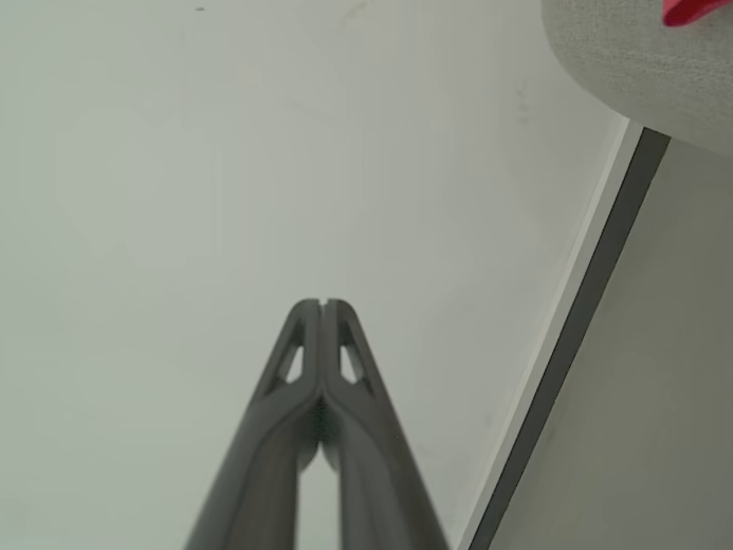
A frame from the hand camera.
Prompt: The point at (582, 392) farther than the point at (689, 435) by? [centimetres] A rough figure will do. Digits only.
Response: 20

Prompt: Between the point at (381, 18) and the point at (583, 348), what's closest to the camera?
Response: point at (381, 18)

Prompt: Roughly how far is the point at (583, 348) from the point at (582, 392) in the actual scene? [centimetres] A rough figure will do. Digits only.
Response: 7

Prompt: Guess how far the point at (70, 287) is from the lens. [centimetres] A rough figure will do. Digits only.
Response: 65

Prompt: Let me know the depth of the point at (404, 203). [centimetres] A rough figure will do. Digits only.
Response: 67

